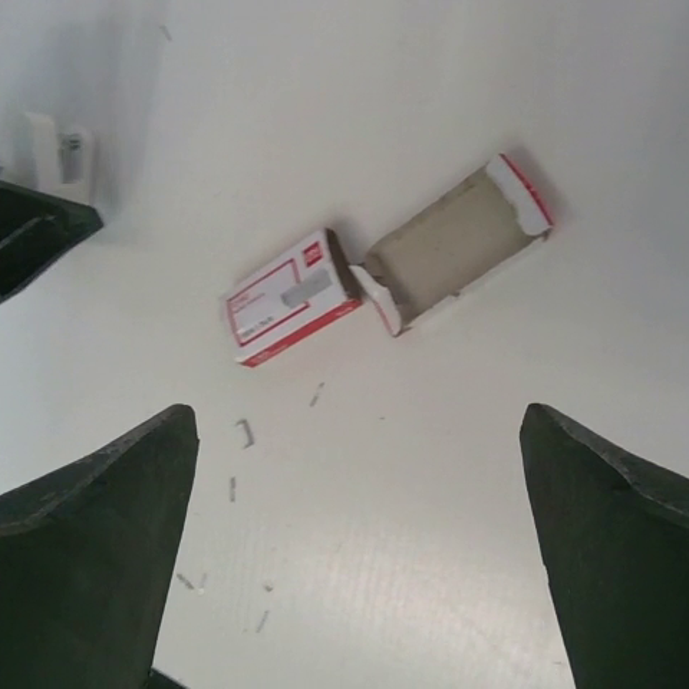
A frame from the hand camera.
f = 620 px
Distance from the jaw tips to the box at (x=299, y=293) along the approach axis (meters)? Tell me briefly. Approx. 0.112 metres.
